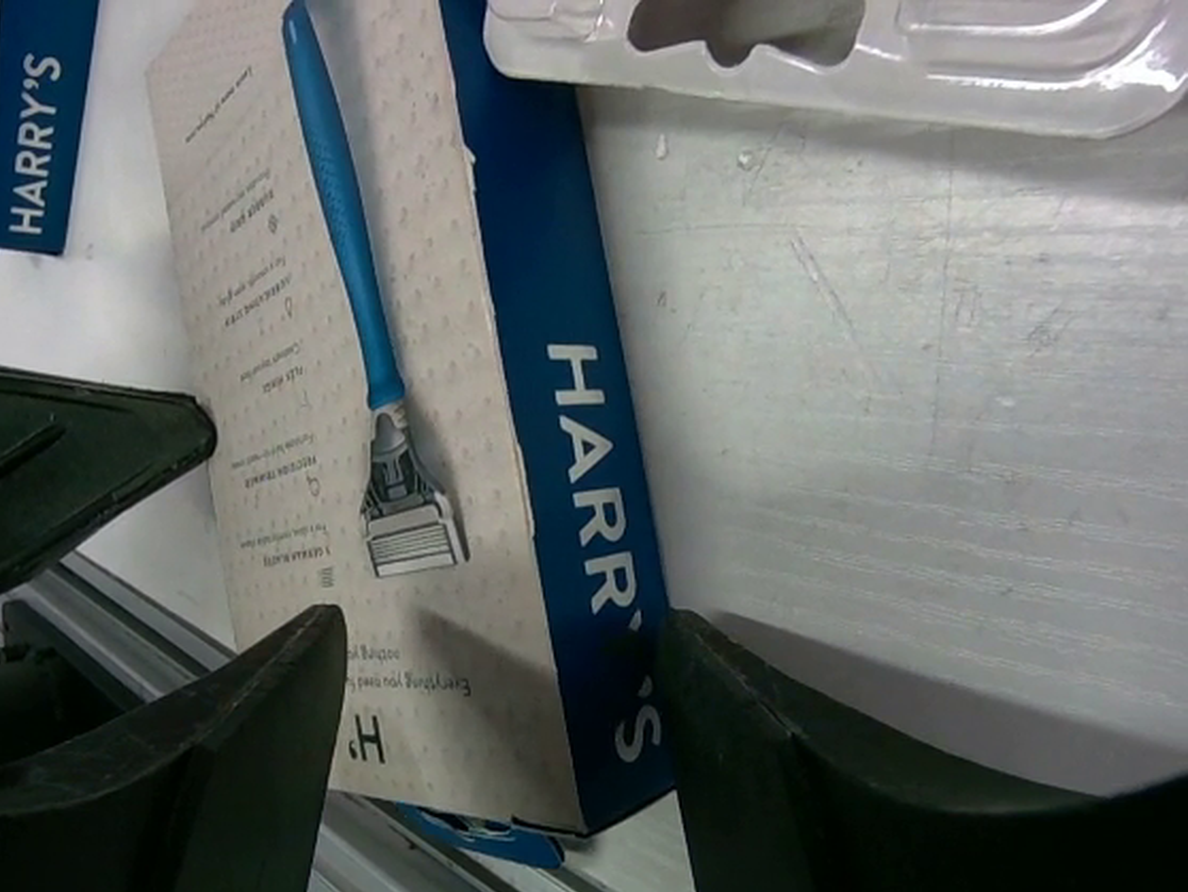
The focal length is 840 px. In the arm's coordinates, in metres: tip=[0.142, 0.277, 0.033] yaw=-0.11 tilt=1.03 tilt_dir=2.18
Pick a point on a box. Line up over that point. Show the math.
Box: pixel (3, 64)
Going straight down, the gripper lands at: (486, 613)
Error right in the picture ≈ -0.267 m
Error up in the picture ≈ 0.157 m
Picture right, in the arm's axes = (cos(yaw), sin(yaw)) = (cos(-0.11), sin(-0.11)) = (0.994, -0.110)
Picture up, in the arm's axes = (-sin(yaw), cos(yaw)) = (0.110, 0.994)
Move = error right × picture right + error up × picture up = -0.267 × (0.994, -0.110) + 0.157 × (0.110, 0.994) = (-0.248, 0.185) m
Target = tip + move = (0.142, 0.277) + (-0.248, 0.185) = (-0.106, 0.462) m
Length of the move = √((-0.248)² + 0.185²) = 0.309 m
Lined up already (within 0.02 m)? 0.309 ≥ 0.02, so no
